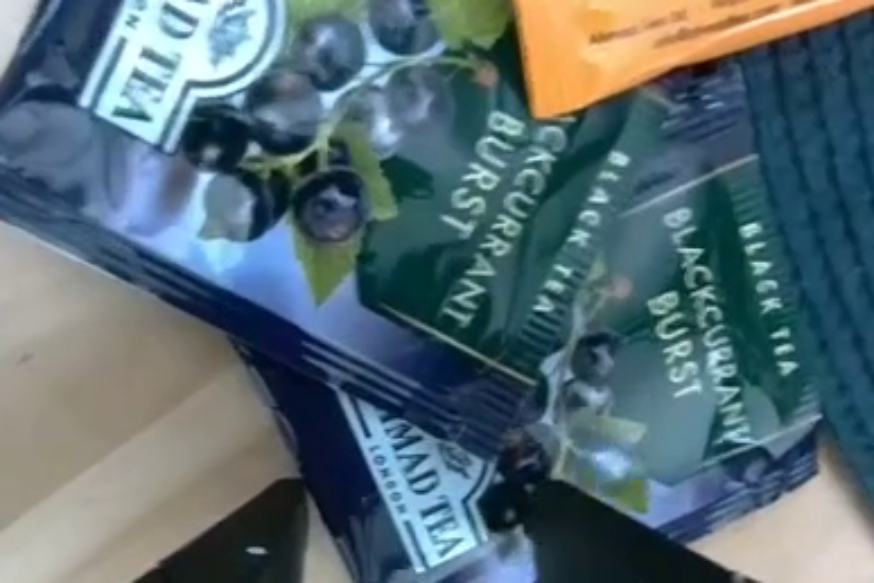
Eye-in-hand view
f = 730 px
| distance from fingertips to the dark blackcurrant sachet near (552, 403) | 1.2 inches |
